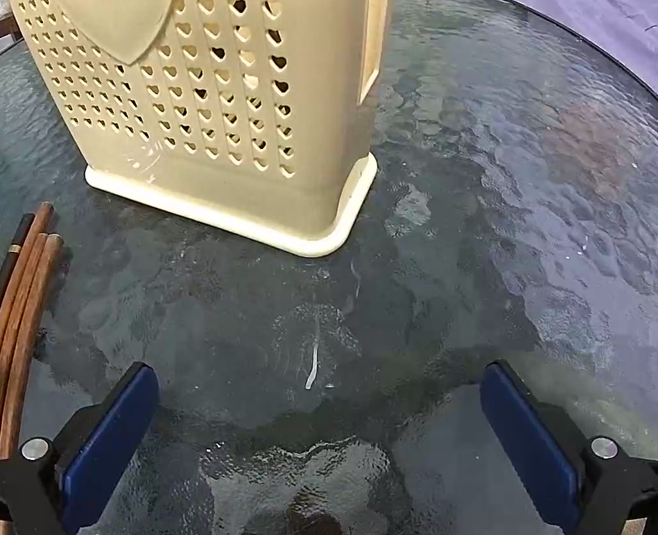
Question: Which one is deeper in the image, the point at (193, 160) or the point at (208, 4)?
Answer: point at (193, 160)

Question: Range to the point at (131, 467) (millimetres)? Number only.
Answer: 100

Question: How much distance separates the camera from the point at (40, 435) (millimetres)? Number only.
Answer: 101

